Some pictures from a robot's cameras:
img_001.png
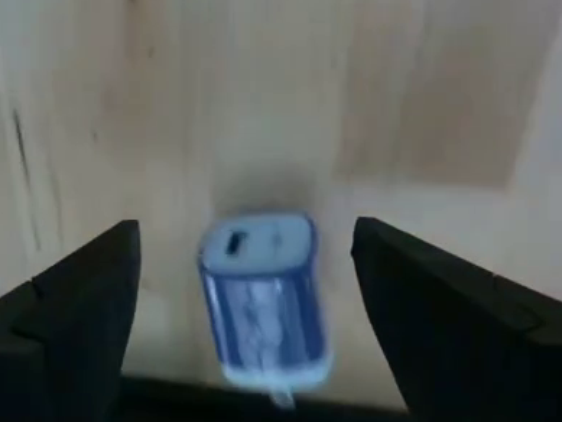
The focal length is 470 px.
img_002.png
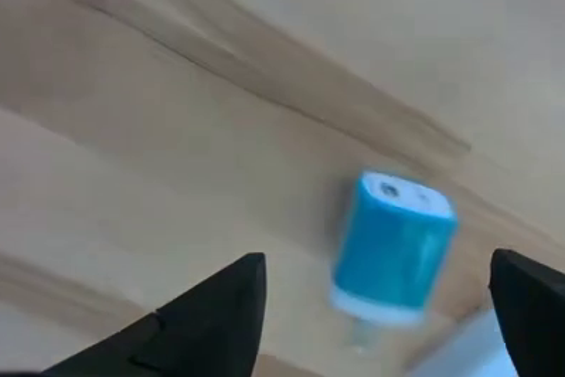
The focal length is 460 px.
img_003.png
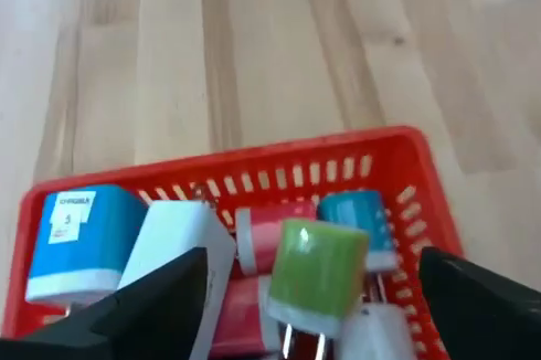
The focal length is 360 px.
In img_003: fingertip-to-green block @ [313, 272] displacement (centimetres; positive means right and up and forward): [-0.1, -0.3, -0.1]
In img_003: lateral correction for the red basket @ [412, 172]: right
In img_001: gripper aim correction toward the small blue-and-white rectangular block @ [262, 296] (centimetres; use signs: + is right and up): [0.3, -2.3]
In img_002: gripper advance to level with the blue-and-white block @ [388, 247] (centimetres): 2.4
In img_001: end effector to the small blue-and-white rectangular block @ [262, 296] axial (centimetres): 1.2
